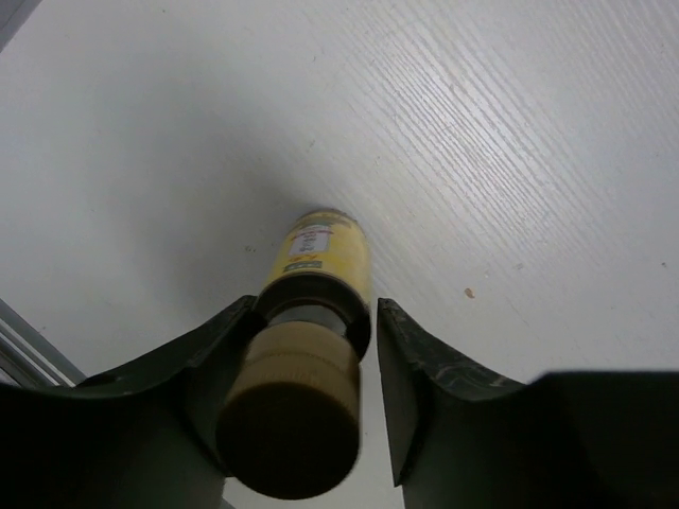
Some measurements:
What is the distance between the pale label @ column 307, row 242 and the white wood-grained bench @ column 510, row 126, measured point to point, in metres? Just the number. 0.122
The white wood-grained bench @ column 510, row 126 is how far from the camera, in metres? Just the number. 0.203
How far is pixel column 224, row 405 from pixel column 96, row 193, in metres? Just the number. 0.189
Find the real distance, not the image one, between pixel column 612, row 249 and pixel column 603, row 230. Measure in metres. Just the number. 0.012
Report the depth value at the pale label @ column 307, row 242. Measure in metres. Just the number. 0.156
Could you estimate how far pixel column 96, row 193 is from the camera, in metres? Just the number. 0.222
